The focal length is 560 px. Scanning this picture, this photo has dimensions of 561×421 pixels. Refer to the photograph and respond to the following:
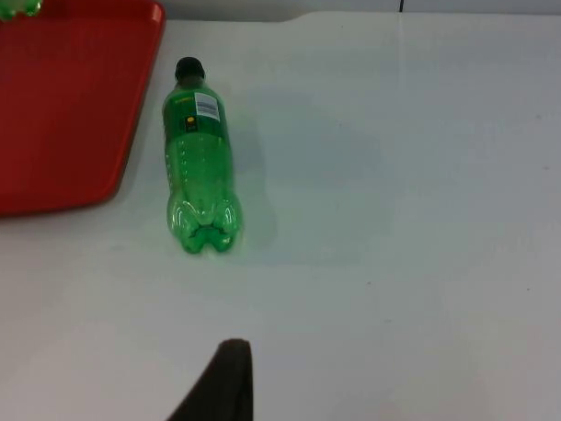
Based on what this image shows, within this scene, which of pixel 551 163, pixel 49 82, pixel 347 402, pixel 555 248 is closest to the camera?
pixel 347 402

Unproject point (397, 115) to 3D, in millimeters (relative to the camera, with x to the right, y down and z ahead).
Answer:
(123, -100, 594)

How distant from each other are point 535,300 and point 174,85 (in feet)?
1.408

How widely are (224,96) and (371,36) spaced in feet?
0.667

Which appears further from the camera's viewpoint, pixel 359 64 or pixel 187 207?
pixel 359 64

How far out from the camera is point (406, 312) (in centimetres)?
43.9

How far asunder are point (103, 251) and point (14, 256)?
76mm

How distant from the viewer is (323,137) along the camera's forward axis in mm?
575

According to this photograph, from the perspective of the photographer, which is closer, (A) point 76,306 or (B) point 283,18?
(A) point 76,306

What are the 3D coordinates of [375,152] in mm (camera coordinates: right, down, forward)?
(94, -58, 558)

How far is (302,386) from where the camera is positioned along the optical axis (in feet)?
1.314

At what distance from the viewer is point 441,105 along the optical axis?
1.978 ft

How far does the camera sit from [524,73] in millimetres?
634

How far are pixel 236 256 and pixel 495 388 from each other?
22.3 cm

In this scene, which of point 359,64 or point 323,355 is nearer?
point 323,355

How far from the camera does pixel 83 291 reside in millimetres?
459

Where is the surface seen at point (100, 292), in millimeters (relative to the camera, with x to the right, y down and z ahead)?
(-147, 67, 457)

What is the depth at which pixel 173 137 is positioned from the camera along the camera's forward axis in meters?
0.505

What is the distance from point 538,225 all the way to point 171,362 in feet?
1.083

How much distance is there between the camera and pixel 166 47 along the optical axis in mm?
687

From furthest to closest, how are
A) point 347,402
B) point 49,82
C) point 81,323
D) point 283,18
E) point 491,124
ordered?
point 283,18 > point 49,82 > point 491,124 > point 81,323 > point 347,402

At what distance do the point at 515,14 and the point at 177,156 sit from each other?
0.484m

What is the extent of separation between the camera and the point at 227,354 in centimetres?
10.5
